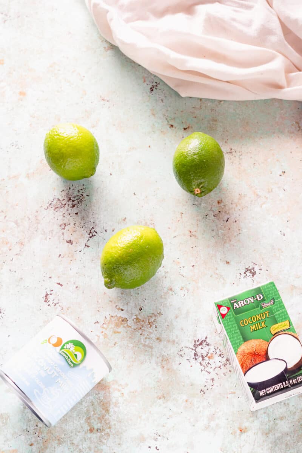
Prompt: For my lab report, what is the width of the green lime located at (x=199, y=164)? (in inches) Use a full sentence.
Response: The physical width of the green lime located at (x=199, y=164) comes out to 2.0 in.

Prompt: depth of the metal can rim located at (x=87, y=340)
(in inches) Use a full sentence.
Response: The camera sees the metal can rim located at (x=87, y=340) at a depth of 22.6 in.

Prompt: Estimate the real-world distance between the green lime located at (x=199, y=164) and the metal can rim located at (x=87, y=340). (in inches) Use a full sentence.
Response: Going straight from the green lime located at (x=199, y=164) to the metal can rim located at (x=87, y=340) covers 8.1 in.

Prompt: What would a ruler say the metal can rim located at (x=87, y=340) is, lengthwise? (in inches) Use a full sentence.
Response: Tip to tip, the metal can rim located at (x=87, y=340) measures about 2.9 in.

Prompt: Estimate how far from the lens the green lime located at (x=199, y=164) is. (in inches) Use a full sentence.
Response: In this image, the depth of the green lime located at (x=199, y=164) is roughly 23.9 in.

